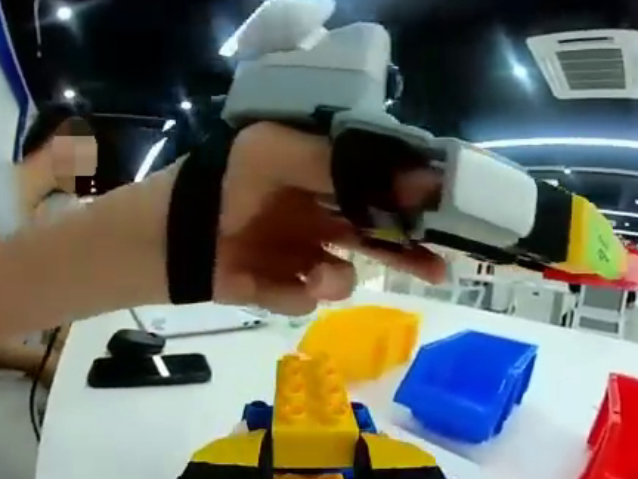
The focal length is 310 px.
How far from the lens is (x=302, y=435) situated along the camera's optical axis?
0.090m

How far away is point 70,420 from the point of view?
19.7 cm

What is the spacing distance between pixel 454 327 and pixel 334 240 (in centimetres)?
69.3

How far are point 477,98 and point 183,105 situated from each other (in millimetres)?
3473

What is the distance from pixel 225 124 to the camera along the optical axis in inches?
4.72

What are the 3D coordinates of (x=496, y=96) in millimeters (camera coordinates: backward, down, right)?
(-2684, -1597, 1866)

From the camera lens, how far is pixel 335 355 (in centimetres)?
39.9

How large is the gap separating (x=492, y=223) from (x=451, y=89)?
343.5 cm

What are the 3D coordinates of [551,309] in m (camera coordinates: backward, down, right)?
(-2.339, 0.575, 2.257)

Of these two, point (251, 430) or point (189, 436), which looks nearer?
point (251, 430)

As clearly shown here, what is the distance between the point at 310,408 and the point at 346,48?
5.65 inches

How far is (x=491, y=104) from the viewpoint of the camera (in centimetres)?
285.7

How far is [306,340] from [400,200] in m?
0.376

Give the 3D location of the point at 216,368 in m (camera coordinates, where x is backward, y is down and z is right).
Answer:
(-0.394, 0.179, -0.146)

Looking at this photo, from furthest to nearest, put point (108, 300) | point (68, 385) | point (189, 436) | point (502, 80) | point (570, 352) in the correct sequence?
1. point (502, 80)
2. point (570, 352)
3. point (68, 385)
4. point (189, 436)
5. point (108, 300)

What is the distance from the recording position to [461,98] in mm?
2917

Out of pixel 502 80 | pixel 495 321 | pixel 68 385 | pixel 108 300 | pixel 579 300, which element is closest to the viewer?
pixel 108 300

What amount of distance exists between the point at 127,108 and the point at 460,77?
12.921 feet

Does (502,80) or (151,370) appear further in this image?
(502,80)

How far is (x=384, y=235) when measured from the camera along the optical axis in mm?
115

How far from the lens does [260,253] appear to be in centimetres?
14.0

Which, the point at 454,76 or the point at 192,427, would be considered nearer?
the point at 192,427

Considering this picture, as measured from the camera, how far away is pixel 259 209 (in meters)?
0.126
